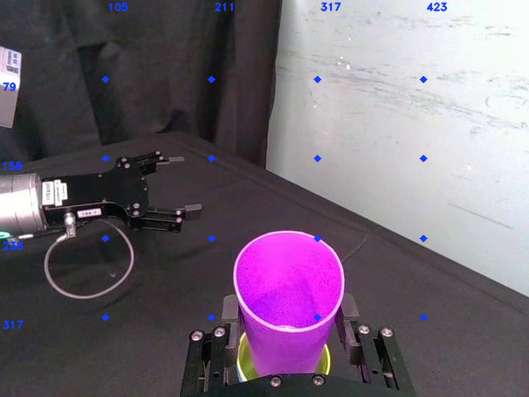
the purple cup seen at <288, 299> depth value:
20.7 centimetres
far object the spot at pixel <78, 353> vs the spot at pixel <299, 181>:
The spot at pixel <299, 181>
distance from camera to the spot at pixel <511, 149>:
57.8 centimetres
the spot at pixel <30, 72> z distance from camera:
61.1 centimetres
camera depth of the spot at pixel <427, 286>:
41.3 centimetres
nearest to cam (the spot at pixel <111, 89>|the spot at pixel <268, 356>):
The spot at pixel <268, 356>
